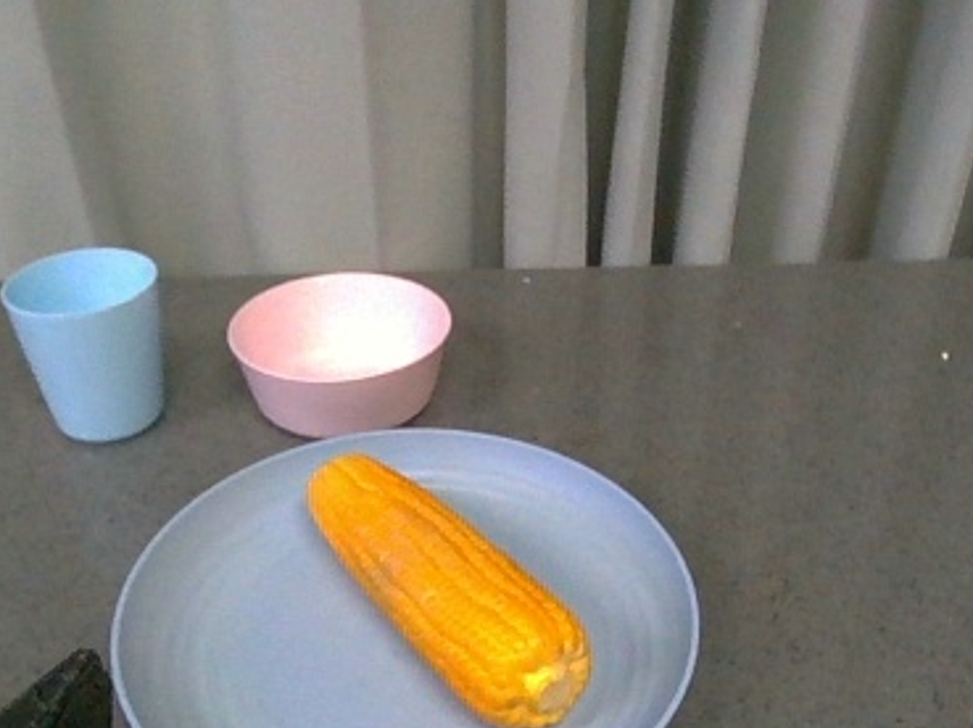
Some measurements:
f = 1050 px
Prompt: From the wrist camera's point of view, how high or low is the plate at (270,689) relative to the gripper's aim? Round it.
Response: 8 inches down

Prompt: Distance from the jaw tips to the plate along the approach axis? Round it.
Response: approximately 9 inches

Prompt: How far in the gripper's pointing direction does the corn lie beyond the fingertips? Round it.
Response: approximately 8 inches

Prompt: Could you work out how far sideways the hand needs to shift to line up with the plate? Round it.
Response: 3 inches left

